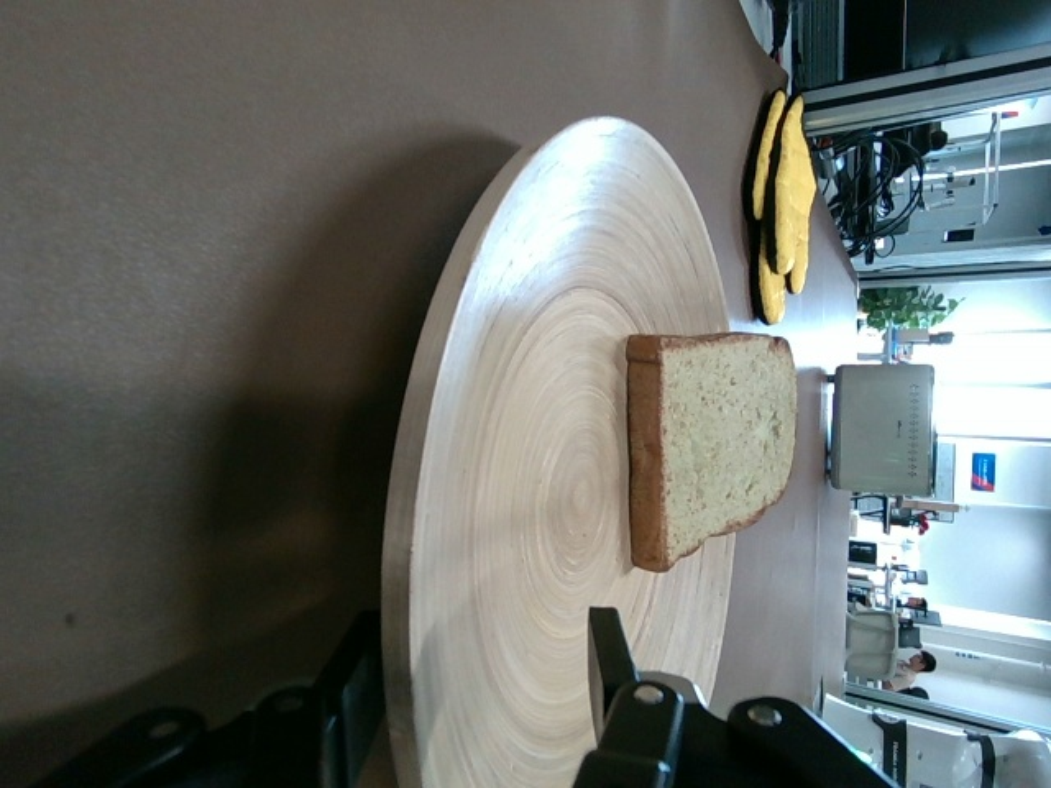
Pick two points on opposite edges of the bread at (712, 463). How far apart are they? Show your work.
Real size ≈ 10.8 cm
Edge pixels: (710, 335), (714, 536)
Apparent size = √((714 - 710)² + (536 - 335)²) = 201 px
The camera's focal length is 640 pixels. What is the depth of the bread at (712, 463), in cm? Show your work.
Distance from the camera = focal length · real size / apparent size = 640 · 10.8 / 201 = 34.4 cm
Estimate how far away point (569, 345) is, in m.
0.258
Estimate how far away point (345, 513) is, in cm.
17.9
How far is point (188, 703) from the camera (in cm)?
14.0
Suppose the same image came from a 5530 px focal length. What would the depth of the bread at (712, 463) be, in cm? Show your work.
Distance from the camera = focal length · real size / apparent size = 5530 · 10.8 / 201 = 297.1 cm
